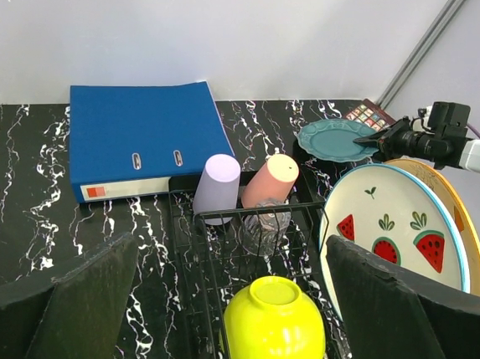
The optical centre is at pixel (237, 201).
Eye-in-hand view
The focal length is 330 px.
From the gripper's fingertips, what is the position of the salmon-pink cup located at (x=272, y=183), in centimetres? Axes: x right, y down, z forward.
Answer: (6.4, -5.1, 43.0)
